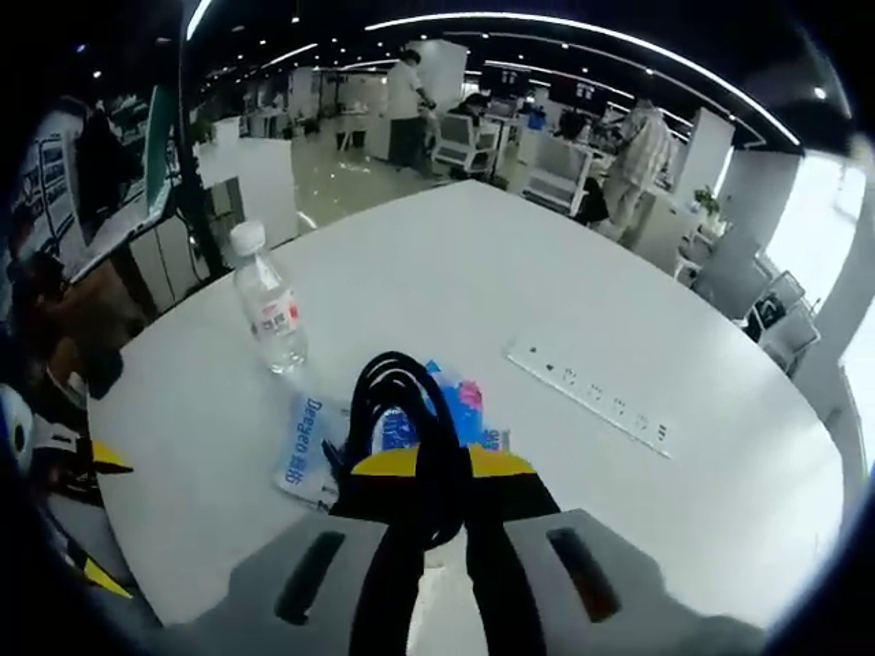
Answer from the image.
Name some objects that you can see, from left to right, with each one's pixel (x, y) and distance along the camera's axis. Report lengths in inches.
clear plastic bottle: [268, 302], 9.0 in
blue white tissue pack: [302, 470], 8.6 in
white office chair: [350, 123], 156.9 in
white office chair: [457, 145], 90.1 in
white power strip: [557, 371], 14.1 in
white office chair: [557, 176], 72.6 in

